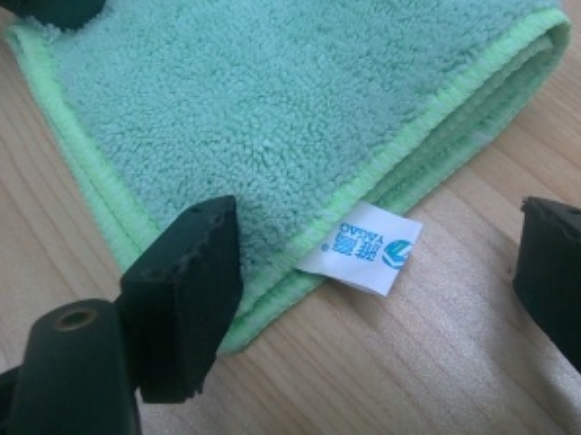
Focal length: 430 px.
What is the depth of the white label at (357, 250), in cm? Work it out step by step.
Physical size ≈ 1.7 cm
Endpoints: (346, 282), (374, 205)
Size in pixels = √((374 - 346)² + (282 - 205)²) = 82 px
Depth = focal length · physical size / size in pixels = 430 · 1.7 / 82 = 8.9 cm
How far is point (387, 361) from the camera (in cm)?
9.9
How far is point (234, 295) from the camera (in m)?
0.084
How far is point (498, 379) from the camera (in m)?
0.095
